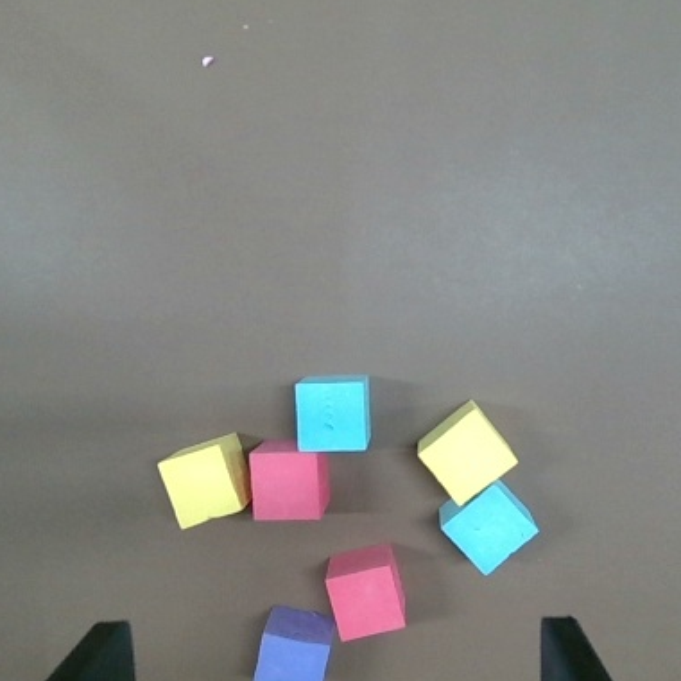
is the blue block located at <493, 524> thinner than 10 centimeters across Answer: yes
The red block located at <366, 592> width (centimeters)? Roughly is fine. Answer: Close to 6 centimeters.
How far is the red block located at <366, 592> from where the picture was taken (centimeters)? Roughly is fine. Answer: Roughly 60 centimeters from the viewpoint.
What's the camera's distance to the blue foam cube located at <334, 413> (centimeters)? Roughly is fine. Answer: It's 59 centimeters away.
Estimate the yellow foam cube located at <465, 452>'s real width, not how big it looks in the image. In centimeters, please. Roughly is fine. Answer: Maybe 6 centimeters.
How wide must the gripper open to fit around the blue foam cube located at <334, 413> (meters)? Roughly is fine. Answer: It measures about 0.06 meters.
